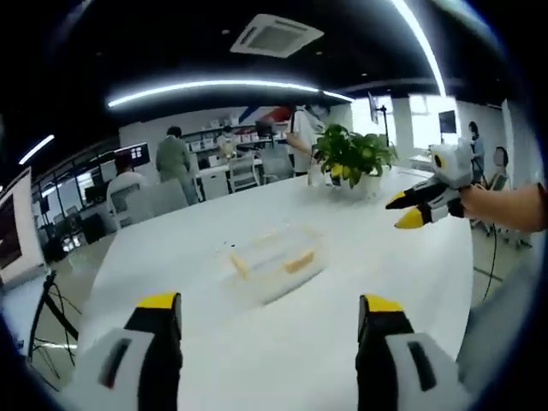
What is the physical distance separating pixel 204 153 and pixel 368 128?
17.912 feet

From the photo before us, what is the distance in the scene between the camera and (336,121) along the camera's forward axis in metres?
5.82

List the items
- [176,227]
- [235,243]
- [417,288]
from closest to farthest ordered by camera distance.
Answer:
[417,288] < [235,243] < [176,227]

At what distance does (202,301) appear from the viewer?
1.024 ft

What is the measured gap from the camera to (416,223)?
21.2 cm

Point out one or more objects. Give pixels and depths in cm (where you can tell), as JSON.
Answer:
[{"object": "monitor", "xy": [14, 227]}, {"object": "clear plastic food container", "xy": [276, 261]}, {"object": "white table", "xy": [214, 214], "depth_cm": 79.3}, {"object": "potted green plant", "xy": [353, 158], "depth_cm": 64.6}]

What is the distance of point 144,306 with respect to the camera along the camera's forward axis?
7.5cm

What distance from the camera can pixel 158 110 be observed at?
4.17m

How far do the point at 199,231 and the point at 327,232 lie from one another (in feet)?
1.48

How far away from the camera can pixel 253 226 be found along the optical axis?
0.62 metres

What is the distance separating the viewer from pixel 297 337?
0.22 meters

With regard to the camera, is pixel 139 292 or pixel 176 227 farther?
pixel 176 227

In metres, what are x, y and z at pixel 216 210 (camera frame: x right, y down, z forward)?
(-0.266, -0.009, 0.852)

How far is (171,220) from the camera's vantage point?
31.45 inches

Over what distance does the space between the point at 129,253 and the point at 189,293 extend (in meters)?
0.40

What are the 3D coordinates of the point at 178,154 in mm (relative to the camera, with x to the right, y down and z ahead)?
(-1271, -791, 2166)

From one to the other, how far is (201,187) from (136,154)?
1386 mm

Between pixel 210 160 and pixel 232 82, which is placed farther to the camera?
pixel 210 160
